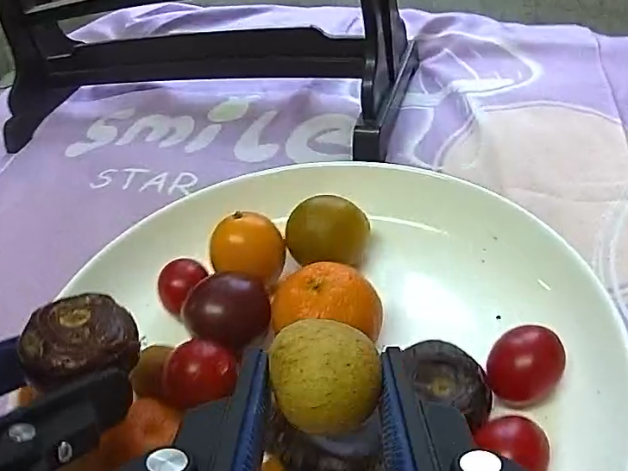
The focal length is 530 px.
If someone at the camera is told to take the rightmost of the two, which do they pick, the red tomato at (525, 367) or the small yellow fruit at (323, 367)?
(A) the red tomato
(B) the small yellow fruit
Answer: A
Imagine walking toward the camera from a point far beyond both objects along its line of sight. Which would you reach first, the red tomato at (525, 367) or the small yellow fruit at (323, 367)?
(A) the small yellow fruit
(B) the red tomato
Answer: B
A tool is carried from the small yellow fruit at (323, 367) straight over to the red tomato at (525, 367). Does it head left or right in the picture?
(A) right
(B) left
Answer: A
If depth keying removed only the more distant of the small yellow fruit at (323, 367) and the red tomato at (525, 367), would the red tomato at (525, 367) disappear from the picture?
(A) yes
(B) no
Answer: A
